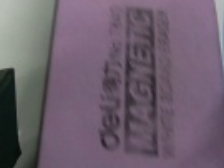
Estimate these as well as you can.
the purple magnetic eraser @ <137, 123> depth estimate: 0.10 m.
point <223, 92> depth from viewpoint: 0.10 m.
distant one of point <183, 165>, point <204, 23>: Point <204, 23>.
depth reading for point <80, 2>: 0.11 m.
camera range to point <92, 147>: 0.09 m.
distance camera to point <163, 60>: 0.11 m.
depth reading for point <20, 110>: 0.12 m.
